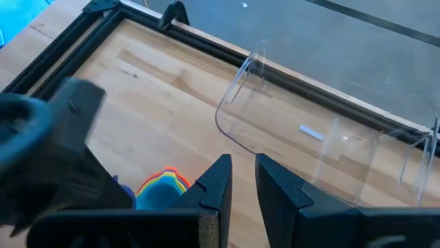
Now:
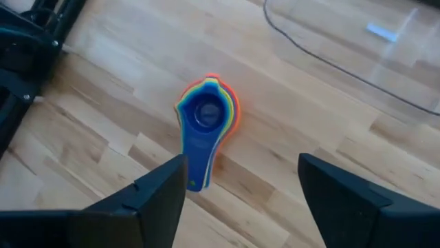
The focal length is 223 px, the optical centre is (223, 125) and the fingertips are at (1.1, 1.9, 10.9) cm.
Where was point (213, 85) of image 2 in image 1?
[170, 178]
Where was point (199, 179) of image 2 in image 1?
out of view
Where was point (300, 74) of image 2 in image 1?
[251, 166]
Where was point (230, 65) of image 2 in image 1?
[188, 157]
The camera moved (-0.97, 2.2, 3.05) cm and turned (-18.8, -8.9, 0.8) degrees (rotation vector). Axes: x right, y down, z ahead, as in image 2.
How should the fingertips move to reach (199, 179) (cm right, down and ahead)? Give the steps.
Same point in image 1: out of view, so can't triangulate
Depth: about 28.5 cm
Right of the camera = (x - centre x) * depth / focal length = (199 - 223) * 28.5 / 223 = -3.1 cm
Down from the camera = (y - centre y) * depth / focal length = (179 - 125) * 28.5 / 223 = 6.9 cm
Offset = (right, down, depth) - fingertips = (-3.1, 6.9, 28.5) - (1.1, 1.9, 10.9) = (-4.2, 5.0, 17.6) cm
If I closed now, would that point be between the fingertips? no
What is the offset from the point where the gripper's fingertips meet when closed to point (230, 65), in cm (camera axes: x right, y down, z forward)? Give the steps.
Same point in image 1: (188, 157)
Lens distortion: small
Without the rotation = (188, 157) rotated by (18.8, 8.9, -0.8) degrees = (223, 83)
Parallax in y = 83 - 65 = 18 px
Pixels from centre = 83 - 125 = -42 px
Depth = (focal length * move down - pixels from centre * move ahead) / parallax = (223 * 2.2 - (-42) * 3.05) / 18 = (490.6 - (-128.1)) / 18 = 618.7 / 18 = 34.4 cm
Right of the camera = (x - centre x) * depth / focal length = (230 - 223) * 34.4 / 223 = 1.1 cm
Down from the camera = (y - centre y) * depth / focal length = (65 - 125) * 34.4 / 223 = -9.3 cm
Offset = (right, down, depth) - fingertips = (1.1, -9.3, 34.4) - (1.1, 1.9, 10.9) = (0.0, -11.2, 23.5) cm
If I closed now, would that point be between the fingertips? no
